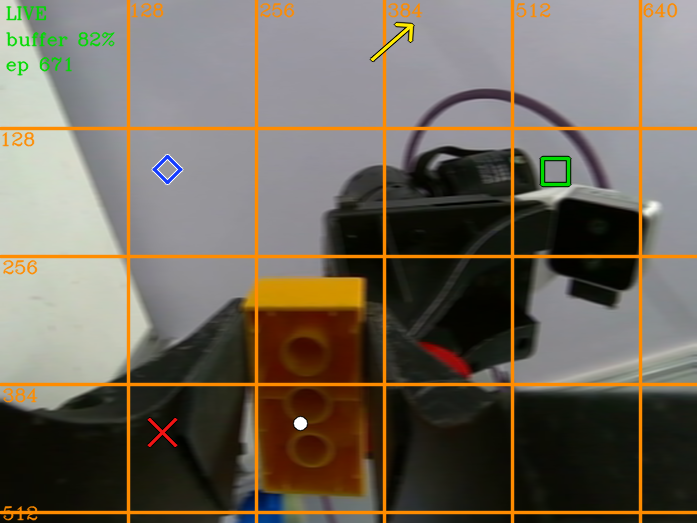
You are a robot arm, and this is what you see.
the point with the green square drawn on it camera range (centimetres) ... 82
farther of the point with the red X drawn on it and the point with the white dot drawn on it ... point with the white dot drawn on it
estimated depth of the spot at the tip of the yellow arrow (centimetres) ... 73
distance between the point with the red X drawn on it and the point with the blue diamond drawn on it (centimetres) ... 74
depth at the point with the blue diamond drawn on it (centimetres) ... 75
